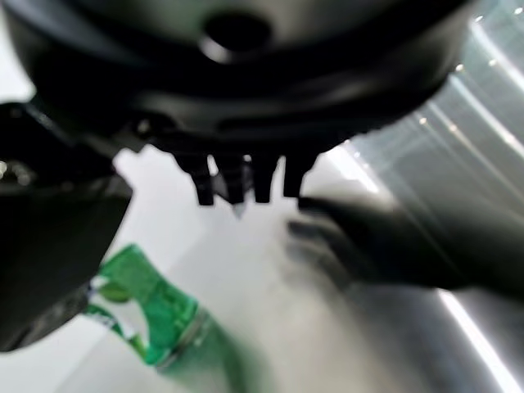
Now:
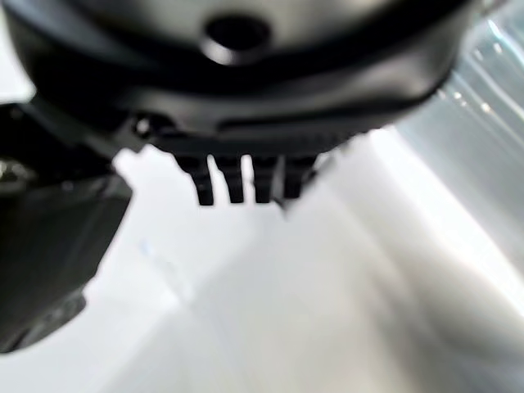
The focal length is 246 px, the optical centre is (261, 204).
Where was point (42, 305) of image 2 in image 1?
on the gripper
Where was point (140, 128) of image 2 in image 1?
on the gripper
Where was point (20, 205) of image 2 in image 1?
on the gripper
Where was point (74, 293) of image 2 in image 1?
on the gripper
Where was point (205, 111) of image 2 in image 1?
on the gripper
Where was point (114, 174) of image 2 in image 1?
on the gripper
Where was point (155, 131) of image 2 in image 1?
on the gripper
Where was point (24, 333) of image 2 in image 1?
on the gripper
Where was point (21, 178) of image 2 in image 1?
on the gripper
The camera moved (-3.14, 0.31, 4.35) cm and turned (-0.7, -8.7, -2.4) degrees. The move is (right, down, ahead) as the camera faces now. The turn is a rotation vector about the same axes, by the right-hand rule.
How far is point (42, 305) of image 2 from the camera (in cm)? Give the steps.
In image 1: it moves with the camera, so can't triangulate
Depth by eye ≈ 6.5 cm
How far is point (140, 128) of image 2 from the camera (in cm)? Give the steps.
In image 1: it moves with the camera, so can't triangulate
Depth by eye ≈ 6.2 cm
